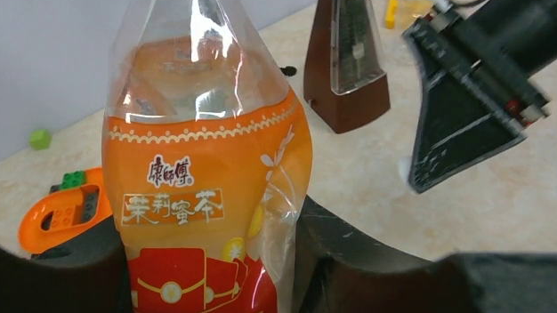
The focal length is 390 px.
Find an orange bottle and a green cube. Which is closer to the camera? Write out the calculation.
Orange bottle: at (206, 135), depth ≈ 8.5 cm
Green cube: at (42, 135), depth ≈ 66.0 cm
Depths: 8.5 < 66.0
Closer: orange bottle
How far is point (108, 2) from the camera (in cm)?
61.4
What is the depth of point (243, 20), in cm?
10.2
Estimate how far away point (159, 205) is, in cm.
8.2
